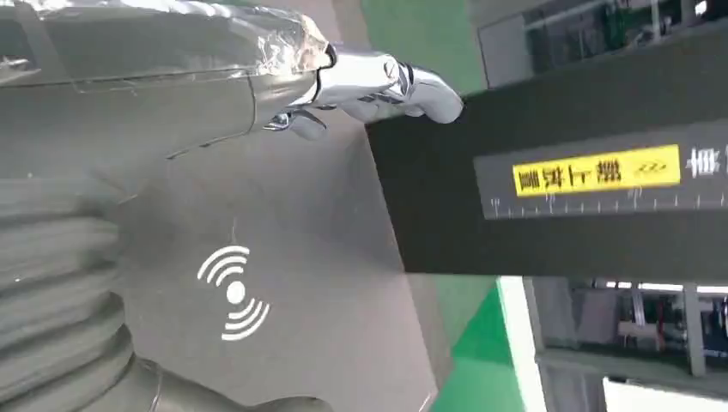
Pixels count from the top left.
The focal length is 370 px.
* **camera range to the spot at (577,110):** 229 mm
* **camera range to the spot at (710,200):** 203 mm
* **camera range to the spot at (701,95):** 192 mm
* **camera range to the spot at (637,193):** 223 mm
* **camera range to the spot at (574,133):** 234 mm
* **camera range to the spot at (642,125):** 211 mm
